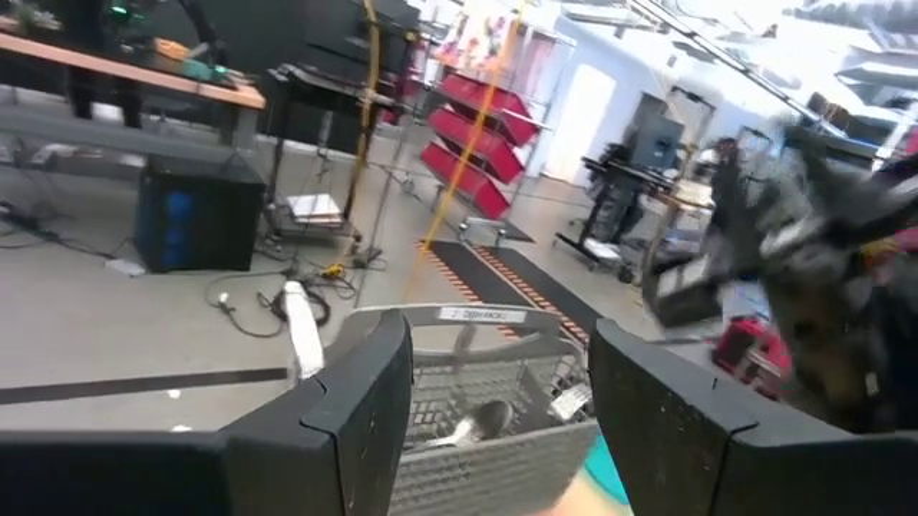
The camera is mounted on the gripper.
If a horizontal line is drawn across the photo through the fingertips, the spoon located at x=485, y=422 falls below it.
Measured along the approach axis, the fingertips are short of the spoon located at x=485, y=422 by 8.9 inches.
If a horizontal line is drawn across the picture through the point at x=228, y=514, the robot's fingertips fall above it.
